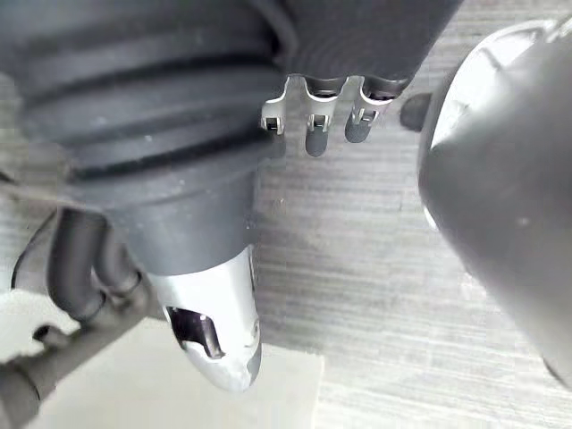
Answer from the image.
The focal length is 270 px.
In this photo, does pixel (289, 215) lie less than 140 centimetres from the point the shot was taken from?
yes

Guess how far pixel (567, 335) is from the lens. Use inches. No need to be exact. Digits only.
4

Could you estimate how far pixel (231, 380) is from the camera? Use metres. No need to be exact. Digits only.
0.08

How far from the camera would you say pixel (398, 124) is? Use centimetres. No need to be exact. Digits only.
49

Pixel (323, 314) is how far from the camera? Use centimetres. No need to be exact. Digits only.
63

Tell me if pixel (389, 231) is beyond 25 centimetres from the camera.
yes

